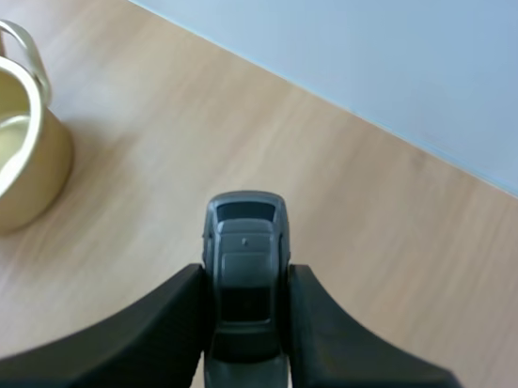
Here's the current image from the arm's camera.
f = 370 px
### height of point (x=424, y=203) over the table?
Its height is 0.0 centimetres.

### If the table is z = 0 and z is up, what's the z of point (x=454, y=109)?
Its height is 7.1 centimetres.

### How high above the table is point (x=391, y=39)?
It's 11.0 centimetres up.

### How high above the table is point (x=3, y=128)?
Its height is 1.7 centimetres.

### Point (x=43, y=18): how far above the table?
Its height is 0.0 centimetres.

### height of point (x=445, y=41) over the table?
It's 12.5 centimetres up.

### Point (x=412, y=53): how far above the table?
Its height is 10.6 centimetres.

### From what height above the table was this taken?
The camera is at 29.1 centimetres.

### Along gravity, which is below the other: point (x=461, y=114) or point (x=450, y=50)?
It's point (x=461, y=114).

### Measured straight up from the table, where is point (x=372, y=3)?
Its height is 13.0 centimetres.

